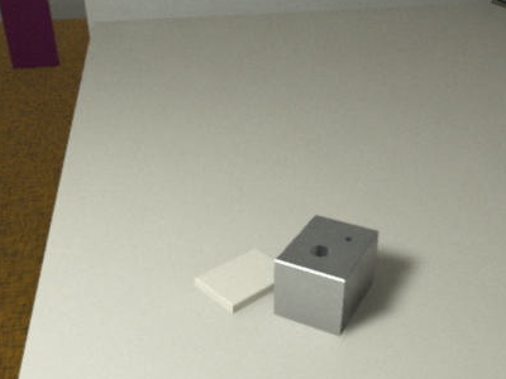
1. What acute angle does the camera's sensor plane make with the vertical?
approximately 28 degrees
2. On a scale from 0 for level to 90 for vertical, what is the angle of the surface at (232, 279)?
approximately 0 degrees
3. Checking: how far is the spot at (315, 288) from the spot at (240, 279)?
approximately 67 mm
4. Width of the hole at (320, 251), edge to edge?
approximately 13 mm
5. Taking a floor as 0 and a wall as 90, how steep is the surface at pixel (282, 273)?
approximately 90 degrees
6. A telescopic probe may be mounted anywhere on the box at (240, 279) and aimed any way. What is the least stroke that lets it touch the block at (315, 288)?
approximately 4 mm
